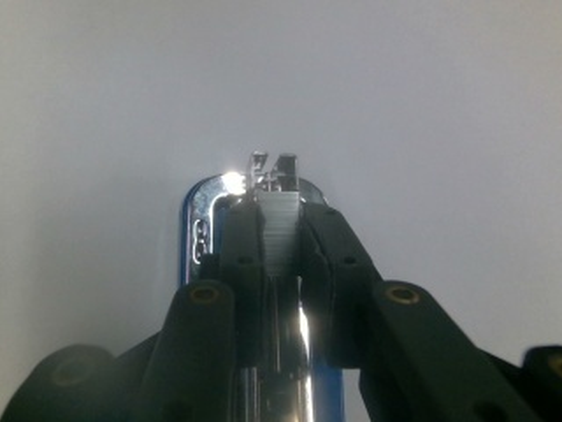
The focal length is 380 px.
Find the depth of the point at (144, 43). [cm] about 17.4 cm
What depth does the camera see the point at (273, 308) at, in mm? about 92 mm
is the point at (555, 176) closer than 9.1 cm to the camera no
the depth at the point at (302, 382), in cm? about 9.0 cm
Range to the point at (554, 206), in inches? about 7.4 in
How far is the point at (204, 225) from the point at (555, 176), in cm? about 17.2 cm
